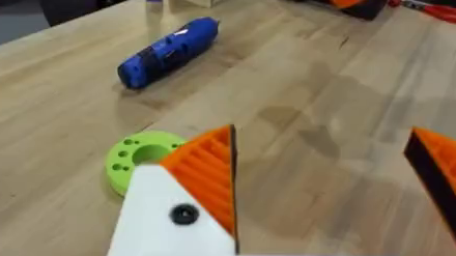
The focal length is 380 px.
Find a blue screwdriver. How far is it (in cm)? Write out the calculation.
Position in the image: (184, 44)
Endpoints: (161, 38), (178, 67)
Apparent size = √((178 − 161)² + (67 − 38)²) = 34 px
Actual size ≈ 4.6 cm
Distance = focal length × actual size ÷ apparent size = 380 × 4.6 ÷ 34 = 51.4 cm
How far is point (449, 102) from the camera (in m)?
0.55
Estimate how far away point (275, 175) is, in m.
0.41
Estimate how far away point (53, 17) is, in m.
2.58
